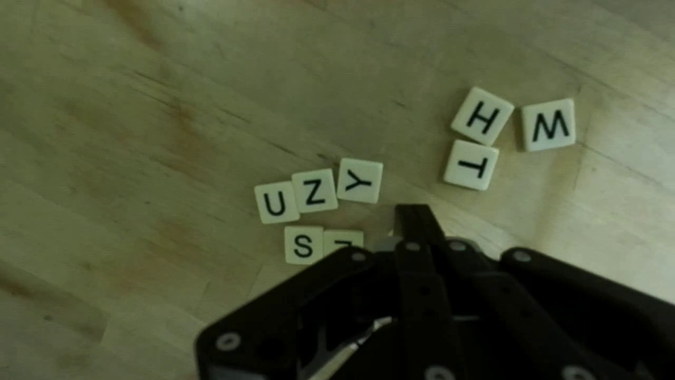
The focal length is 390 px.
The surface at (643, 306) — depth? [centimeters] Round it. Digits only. 10
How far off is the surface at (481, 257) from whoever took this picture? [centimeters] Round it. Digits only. 12
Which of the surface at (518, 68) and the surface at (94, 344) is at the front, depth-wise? surface at (518, 68)
